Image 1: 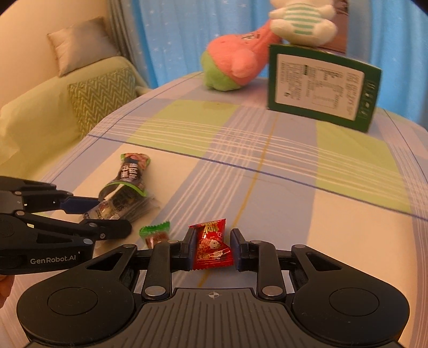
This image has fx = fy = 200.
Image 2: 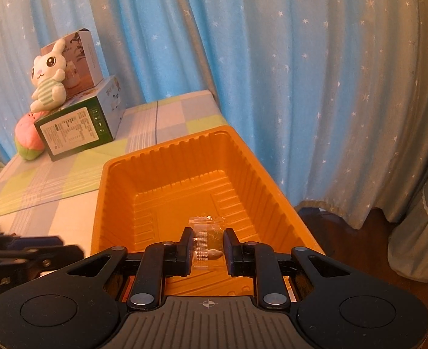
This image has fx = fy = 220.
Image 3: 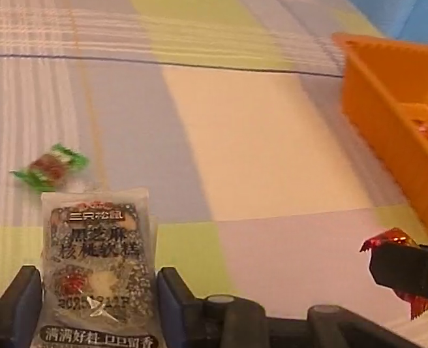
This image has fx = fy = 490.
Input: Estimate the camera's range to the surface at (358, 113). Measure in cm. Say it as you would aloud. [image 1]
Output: Twenty-seven centimetres.
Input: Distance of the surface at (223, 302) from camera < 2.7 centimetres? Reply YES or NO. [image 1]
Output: NO.
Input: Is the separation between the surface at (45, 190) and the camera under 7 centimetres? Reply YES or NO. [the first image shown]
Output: NO.
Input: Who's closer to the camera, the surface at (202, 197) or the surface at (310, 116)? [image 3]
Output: The surface at (202, 197).
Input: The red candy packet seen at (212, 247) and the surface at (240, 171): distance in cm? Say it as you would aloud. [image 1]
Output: Twelve centimetres.
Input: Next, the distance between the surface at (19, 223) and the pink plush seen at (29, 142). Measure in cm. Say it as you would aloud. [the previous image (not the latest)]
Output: Twenty-seven centimetres.
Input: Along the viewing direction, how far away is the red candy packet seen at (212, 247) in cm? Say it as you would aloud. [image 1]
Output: Thirteen centimetres.
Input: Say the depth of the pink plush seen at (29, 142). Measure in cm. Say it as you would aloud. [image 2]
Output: Forty-nine centimetres.
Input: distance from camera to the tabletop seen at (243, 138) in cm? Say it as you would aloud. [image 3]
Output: Thirty-nine centimetres.
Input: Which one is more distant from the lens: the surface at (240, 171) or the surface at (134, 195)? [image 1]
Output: The surface at (240, 171).
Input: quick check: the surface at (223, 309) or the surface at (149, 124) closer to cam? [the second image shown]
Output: The surface at (223, 309).
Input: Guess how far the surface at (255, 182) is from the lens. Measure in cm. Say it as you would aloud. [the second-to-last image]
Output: Twenty-seven centimetres.
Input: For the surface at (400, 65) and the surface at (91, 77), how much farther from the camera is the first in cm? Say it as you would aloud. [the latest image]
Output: Eleven centimetres.
